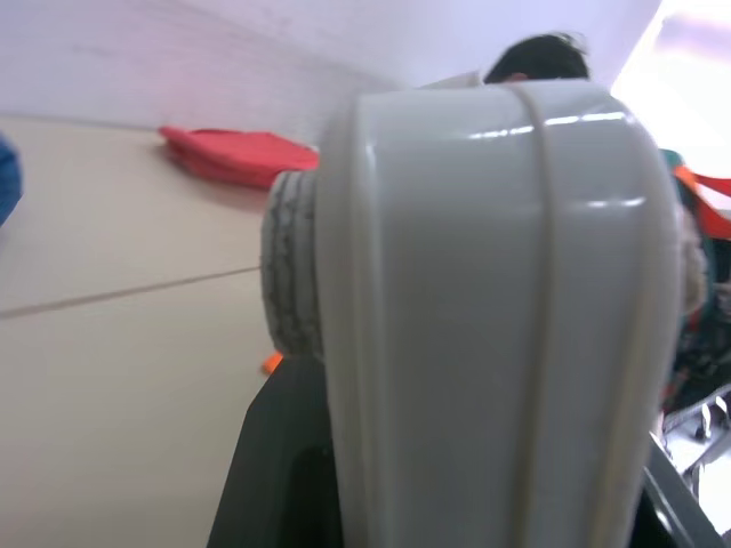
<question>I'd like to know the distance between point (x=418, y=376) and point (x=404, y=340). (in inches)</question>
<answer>0.2 in</answer>
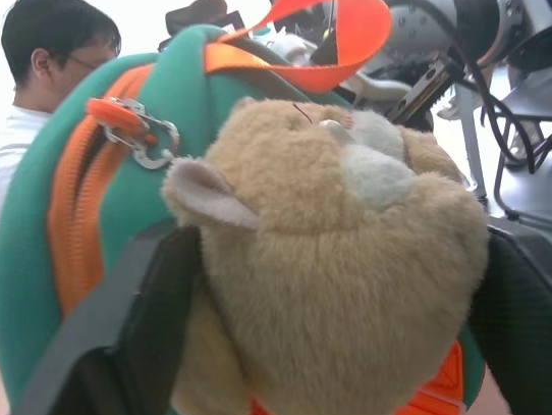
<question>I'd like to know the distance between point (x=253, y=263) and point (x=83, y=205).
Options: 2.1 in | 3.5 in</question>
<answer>2.1 in</answer>
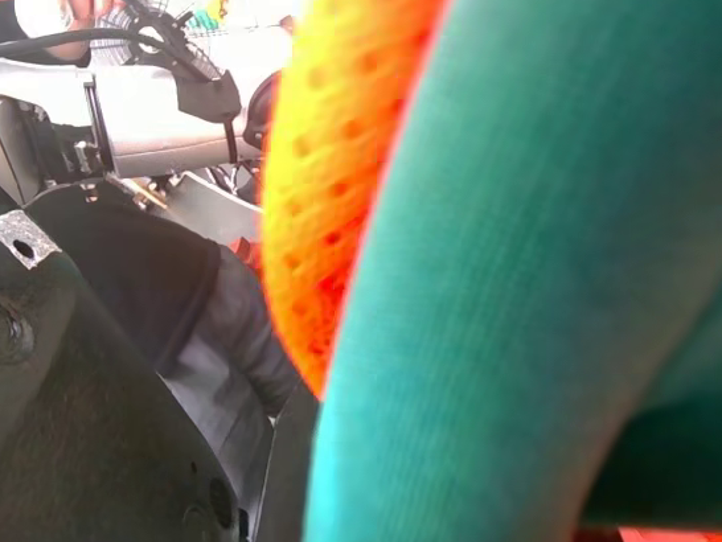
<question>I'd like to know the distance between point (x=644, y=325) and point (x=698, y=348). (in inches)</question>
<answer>0.4 in</answer>
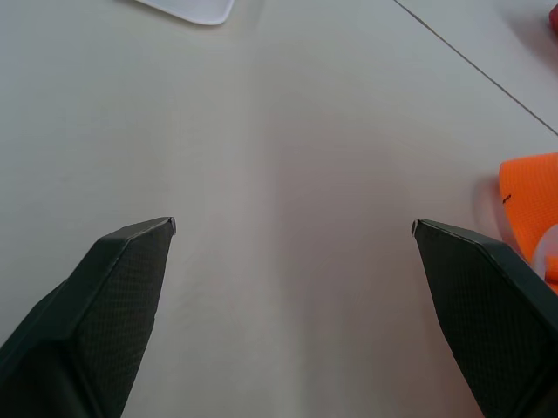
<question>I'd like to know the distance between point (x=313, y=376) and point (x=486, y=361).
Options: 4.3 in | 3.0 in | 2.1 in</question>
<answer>2.1 in</answer>
